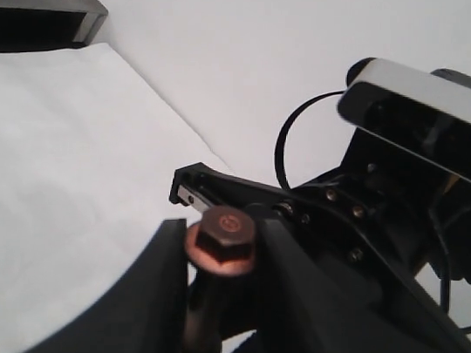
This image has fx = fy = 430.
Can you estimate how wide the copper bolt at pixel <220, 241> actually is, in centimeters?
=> 1.6 centimeters
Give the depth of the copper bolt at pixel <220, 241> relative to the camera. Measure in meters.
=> 0.098 meters
